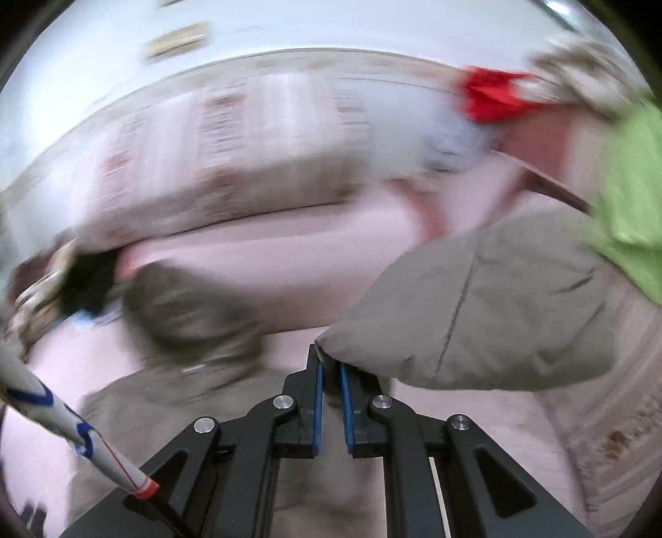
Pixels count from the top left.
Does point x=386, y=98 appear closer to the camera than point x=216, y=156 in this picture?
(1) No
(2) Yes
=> 1
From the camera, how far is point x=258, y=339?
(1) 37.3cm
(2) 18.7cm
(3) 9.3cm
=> 1
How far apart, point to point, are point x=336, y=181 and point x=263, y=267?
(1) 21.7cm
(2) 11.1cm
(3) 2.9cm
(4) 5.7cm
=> 1
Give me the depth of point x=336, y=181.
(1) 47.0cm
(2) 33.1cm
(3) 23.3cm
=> 1
